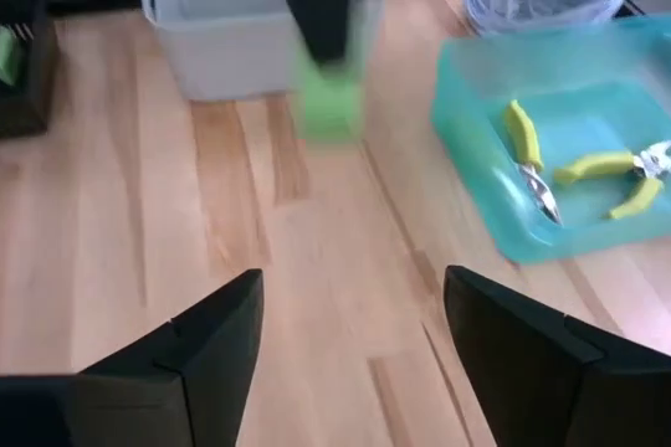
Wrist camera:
After spinning the image half a turn, is the teal tray at [614, 82] on the left-hand side? yes
For someone behind the camera facing the same way, is the teal tray at [614, 82] on their right-hand side? yes
